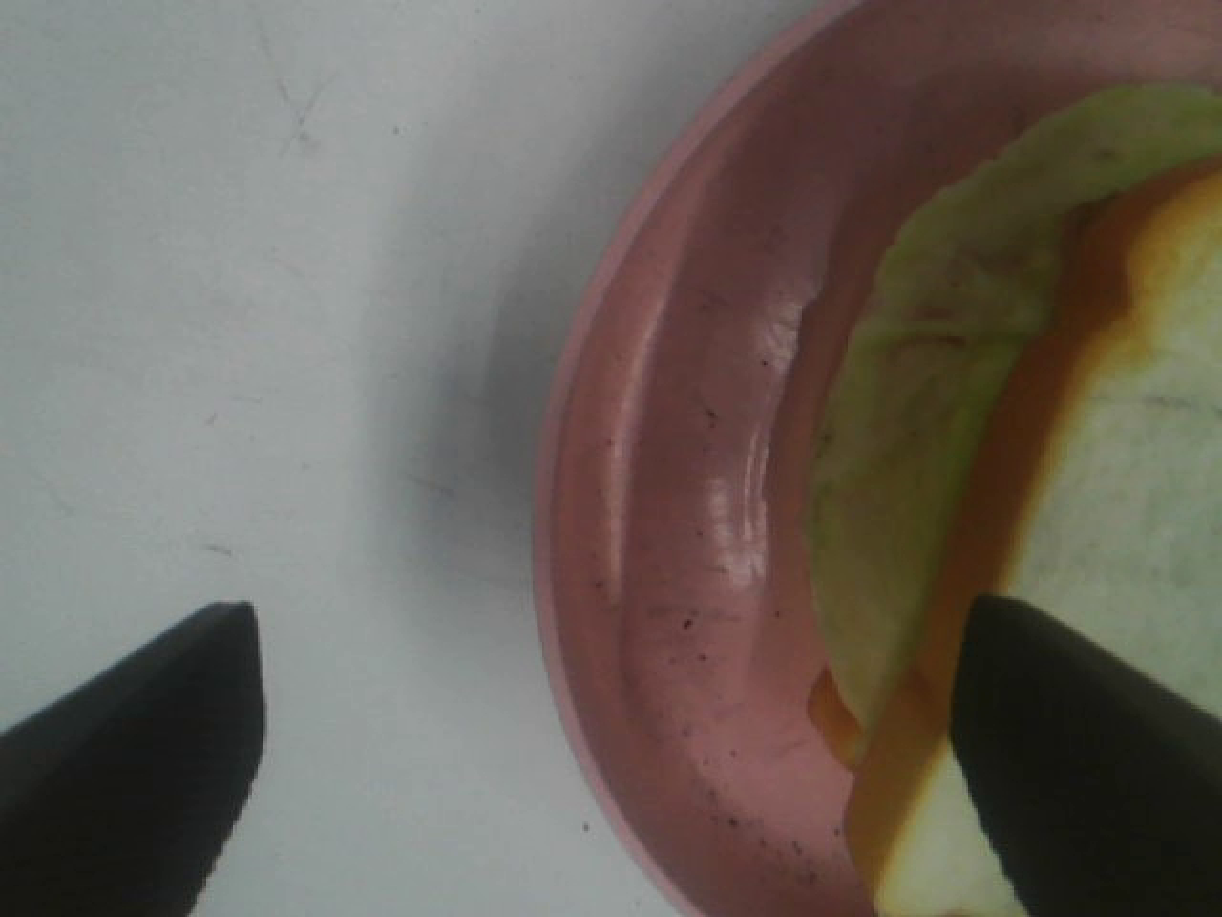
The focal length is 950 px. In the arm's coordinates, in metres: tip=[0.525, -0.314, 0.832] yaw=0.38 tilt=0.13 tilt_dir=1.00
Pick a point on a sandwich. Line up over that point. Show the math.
Sandwich: pixel (1148, 480)
Spot straight below the gripper: (568, 486)
Offset right in the picture ≈ 0.084 m
Offset up in the picture ≈ 0.015 m
Picture right, in the arm's axes = (cos(yaw), sin(yaw)) = (cos(0.38), sin(0.38)) = (0.929, 0.371)
Picture up, in the arm's axes = (-sin(yaw), cos(yaw)) = (-0.371, 0.929)
Move = offset right × picture right + offset up × picture up = 0.084 × (0.929, 0.371) + 0.015 × (-0.371, 0.929) = (0.072, 0.045) m
New position = tip + move = (0.525, -0.314) + (0.072, 0.045) = (0.597, -0.269) m
Length of the move = √(0.072² + 0.045²) = 0.085 m
Lined up to begin with (within 0.02 m)? 0.085 ≥ 0.02, so no
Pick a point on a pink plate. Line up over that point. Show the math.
Pink plate: pixel (671, 572)
Spot straight below the gripper: (568, 486)
Offset right in the picture ≈ 0.021 m
Offset up in the picture ≈ -0.020 m
Picture right, in the arm's axes = (cos(yaw), sin(yaw)) = (cos(0.38), sin(0.38)) = (0.929, 0.371)
Picture up, in the arm's axes = (-sin(yaw), cos(yaw)) = (-0.371, 0.929)
Move = offset right × picture right + offset up × picture up = 0.021 × (0.929, 0.371) + (-0.020) × (-0.371, 0.929) = (0.027, -0.011) m
New position = tip + move = (0.525, -0.314) + (0.027, -0.011) = (0.552, -0.325) m
Length of the move = √(0.027² + (-0.011)²) = 0.029 m
Lined up to begin with (within 0.02 m)? 0.029 ≥ 0.02, so no
